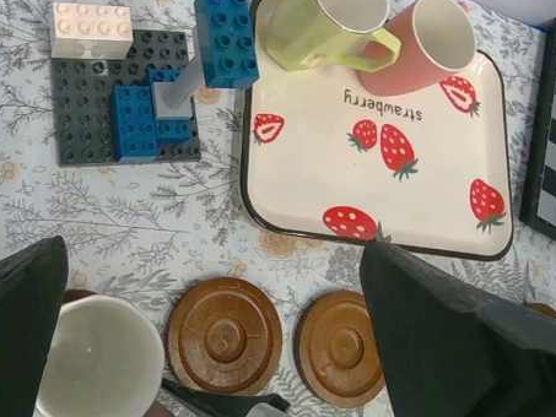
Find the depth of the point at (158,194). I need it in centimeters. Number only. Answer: 47.0
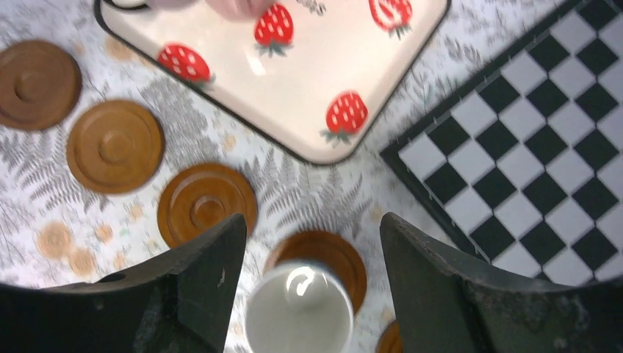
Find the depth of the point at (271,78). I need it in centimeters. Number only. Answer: 36.3
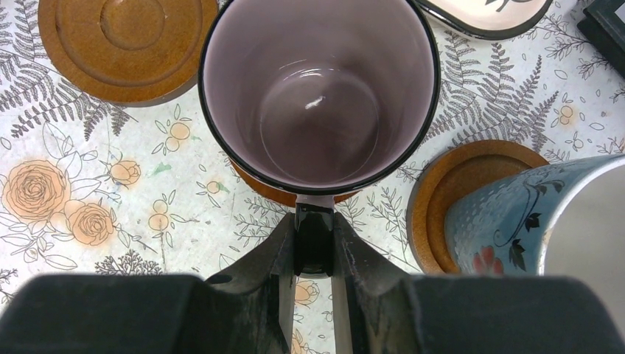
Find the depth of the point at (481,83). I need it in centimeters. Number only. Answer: 22.2
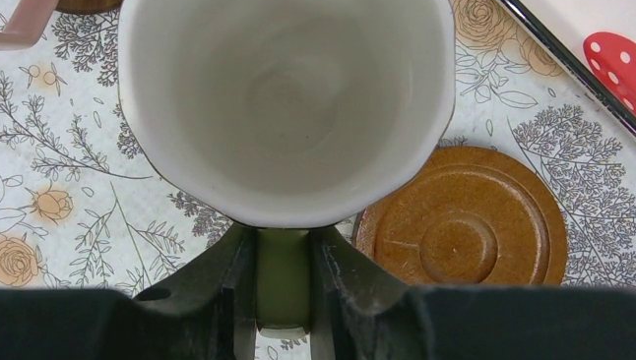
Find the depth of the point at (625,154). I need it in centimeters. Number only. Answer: 23.7
